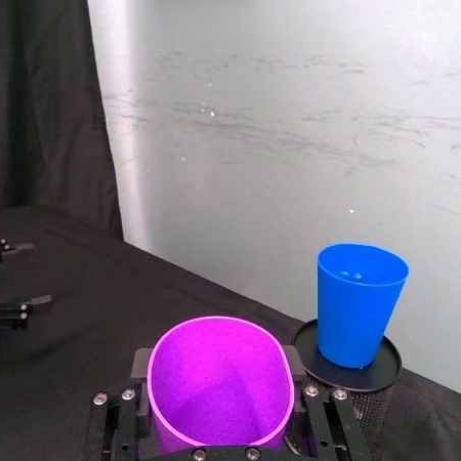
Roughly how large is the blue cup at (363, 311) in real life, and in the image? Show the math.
True size: about 9.4 cm
Opposite edges: (363, 245), (363, 367)
Size in pixels = 367 - 245 = 122 px
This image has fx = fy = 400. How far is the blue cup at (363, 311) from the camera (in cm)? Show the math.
Distance = focal length * true size / size in pixels = 400 * 9.4 / 122 = 30.8 cm
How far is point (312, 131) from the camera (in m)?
0.724
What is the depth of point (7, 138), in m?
0.823
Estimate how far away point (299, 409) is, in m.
0.139
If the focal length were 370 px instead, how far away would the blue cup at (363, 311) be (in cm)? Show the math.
Distance = focal length * true size / size in pixels = 370 * 9.4 / 122 = 28.5 cm
